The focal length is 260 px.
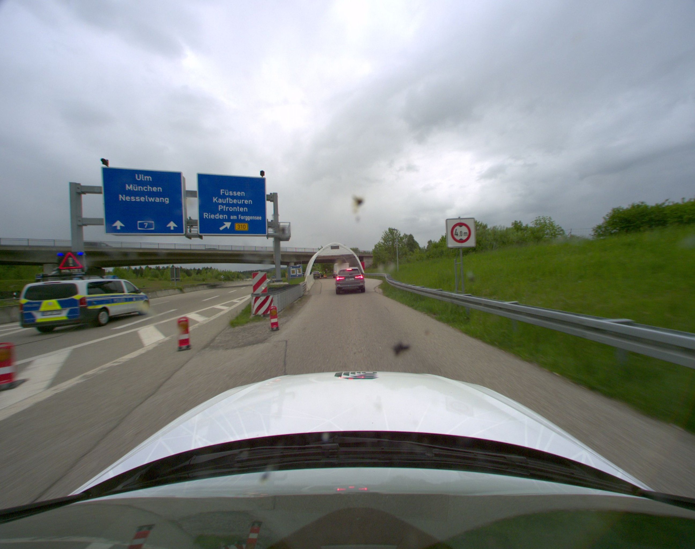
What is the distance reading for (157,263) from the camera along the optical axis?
5664 centimetres

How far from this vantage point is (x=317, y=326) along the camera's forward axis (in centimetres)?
771

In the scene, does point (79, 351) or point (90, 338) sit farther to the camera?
point (90, 338)

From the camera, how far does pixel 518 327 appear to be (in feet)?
16.6

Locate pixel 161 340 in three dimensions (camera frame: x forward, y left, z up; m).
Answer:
(7.03, 5.17, -1.80)

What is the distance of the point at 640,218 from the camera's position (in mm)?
15867

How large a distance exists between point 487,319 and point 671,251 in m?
7.29

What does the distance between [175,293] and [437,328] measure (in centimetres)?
4099

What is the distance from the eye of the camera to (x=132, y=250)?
1762 inches

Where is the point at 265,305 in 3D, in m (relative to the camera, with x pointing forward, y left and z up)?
(9.71, 3.24, -1.22)

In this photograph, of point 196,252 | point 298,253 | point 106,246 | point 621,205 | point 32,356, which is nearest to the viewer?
point 32,356

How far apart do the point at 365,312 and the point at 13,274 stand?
96473 mm

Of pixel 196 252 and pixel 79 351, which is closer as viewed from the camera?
pixel 79 351

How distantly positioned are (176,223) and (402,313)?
20394 mm

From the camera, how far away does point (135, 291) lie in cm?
1276

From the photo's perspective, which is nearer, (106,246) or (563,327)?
(563,327)

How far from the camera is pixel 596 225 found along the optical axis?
18102mm

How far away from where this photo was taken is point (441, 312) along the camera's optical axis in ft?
27.1

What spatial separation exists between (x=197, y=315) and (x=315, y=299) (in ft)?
20.3

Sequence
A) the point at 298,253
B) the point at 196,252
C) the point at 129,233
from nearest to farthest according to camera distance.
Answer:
1. the point at 129,233
2. the point at 196,252
3. the point at 298,253

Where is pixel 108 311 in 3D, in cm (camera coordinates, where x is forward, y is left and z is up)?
(1065, 997, -156)

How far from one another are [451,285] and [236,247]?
2076 inches

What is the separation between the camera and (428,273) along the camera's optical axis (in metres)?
20.0
